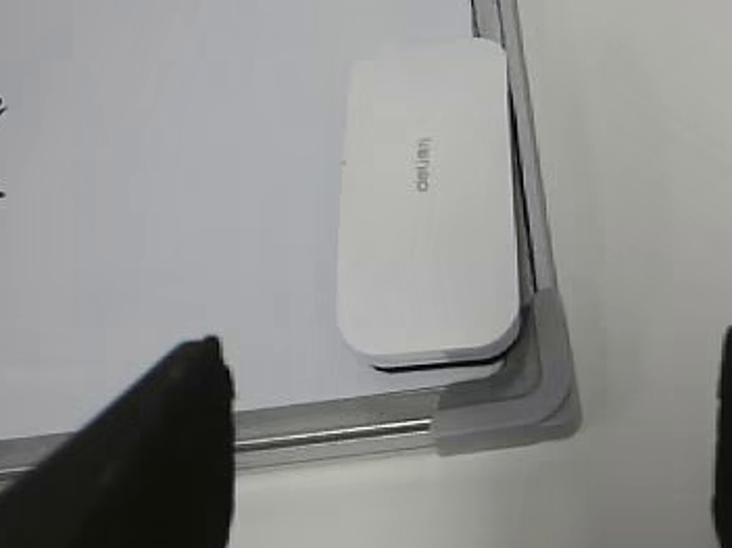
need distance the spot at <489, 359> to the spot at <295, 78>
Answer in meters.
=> 0.161 m
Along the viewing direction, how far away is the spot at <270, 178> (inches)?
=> 16.1 in
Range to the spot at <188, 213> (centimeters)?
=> 40.8 cm
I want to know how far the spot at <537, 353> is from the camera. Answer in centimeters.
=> 34.0 cm
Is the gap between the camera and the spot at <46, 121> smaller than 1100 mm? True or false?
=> true
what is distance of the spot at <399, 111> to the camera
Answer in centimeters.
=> 40.9 cm
